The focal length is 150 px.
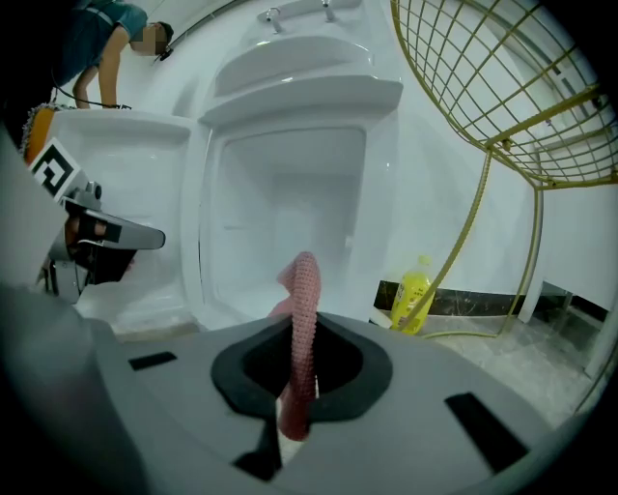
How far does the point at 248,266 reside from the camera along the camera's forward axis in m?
0.313

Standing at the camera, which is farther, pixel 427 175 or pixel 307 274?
pixel 427 175

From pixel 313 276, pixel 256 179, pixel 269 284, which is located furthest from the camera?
pixel 269 284

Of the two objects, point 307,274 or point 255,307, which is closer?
point 307,274

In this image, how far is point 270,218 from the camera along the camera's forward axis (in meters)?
0.356

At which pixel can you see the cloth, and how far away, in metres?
(301,320), 0.082 metres

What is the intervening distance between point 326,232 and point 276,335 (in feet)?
0.912

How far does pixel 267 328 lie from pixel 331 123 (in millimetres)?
217

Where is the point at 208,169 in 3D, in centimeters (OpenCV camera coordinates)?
(-17.2, -12.7, 20.4)

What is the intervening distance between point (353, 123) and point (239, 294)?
0.355m

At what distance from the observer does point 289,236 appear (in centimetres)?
35.9

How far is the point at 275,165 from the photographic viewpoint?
0.311 metres

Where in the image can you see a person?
(107, 40)

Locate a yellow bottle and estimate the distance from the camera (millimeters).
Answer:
(414, 291), 278 millimeters

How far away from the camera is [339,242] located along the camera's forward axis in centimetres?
32.4

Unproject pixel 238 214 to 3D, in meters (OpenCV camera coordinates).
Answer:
(-0.140, -0.059, 0.271)

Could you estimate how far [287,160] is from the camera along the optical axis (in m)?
0.281

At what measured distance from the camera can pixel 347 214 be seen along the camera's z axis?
0.309 m

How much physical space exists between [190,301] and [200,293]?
2.4cm

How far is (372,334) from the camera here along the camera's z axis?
0.217 feet
